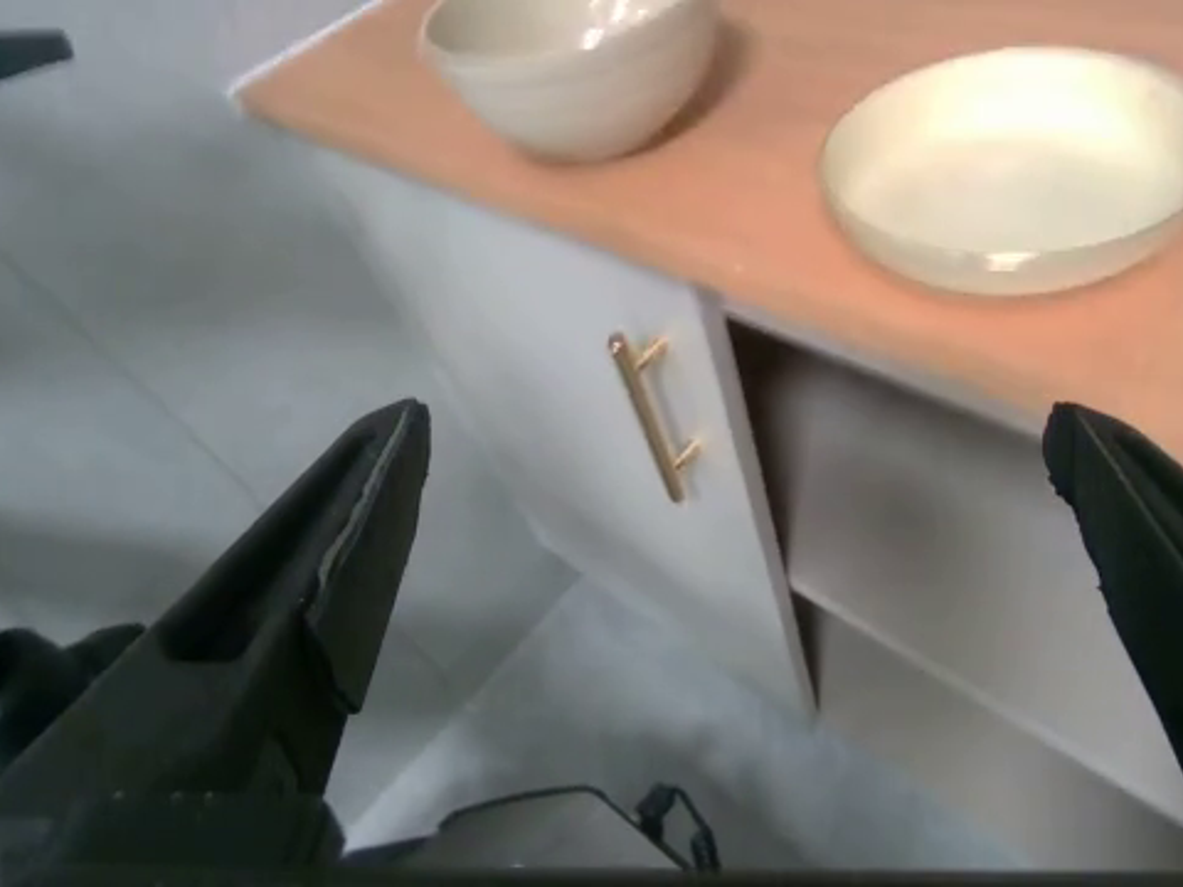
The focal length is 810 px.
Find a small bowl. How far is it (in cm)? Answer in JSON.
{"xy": [575, 72], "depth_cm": 33.0}
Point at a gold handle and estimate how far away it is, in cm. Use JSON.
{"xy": [629, 360], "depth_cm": 44.2}
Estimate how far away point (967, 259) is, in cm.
26.4
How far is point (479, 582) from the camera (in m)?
1.03
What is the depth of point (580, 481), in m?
0.76
